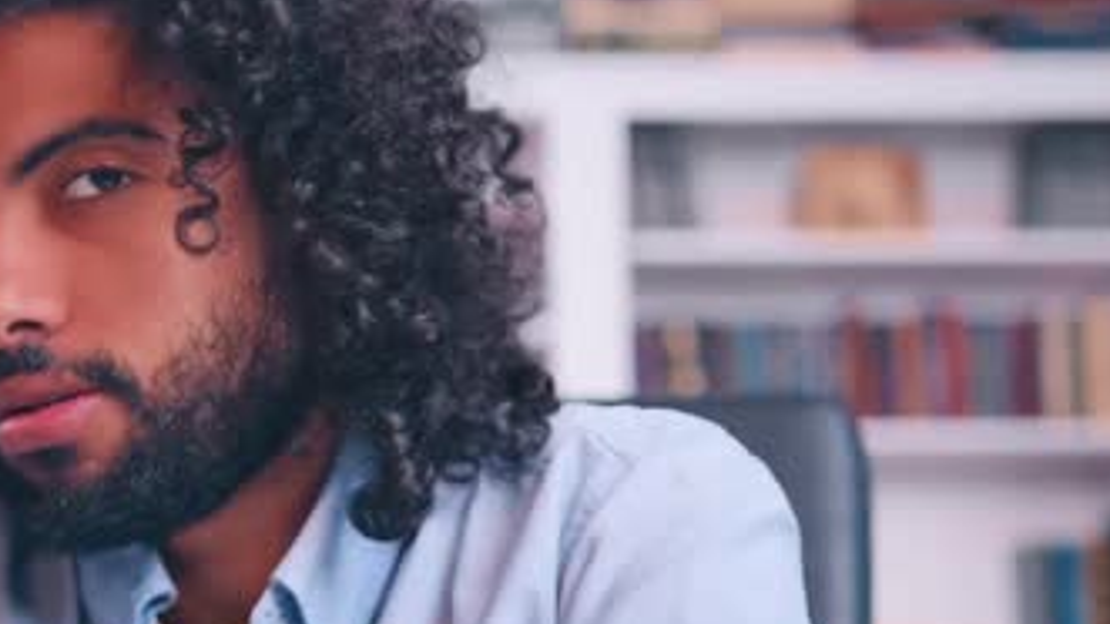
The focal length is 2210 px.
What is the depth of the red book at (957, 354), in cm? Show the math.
Edge pixels: (951, 306), (960, 416)
Actual size ≈ 18.4 cm
Size in the image = √((960 - 951)² + (416 - 306)²) = 110 px
Depth = focal length · actual size / size in the image = 2210 · 18.4 / 110 = 369.7 cm
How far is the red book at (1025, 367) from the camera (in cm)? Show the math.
Edge pixels: (1024, 319), (1026, 416)
Actual size ≈ 16.1 cm
Size in the image = √((1026 - 1024)² + (416 - 319)²) = 97 px
Depth = focal length · actual size / size in the image = 2210 · 16.1 / 97 = 366.8 cm
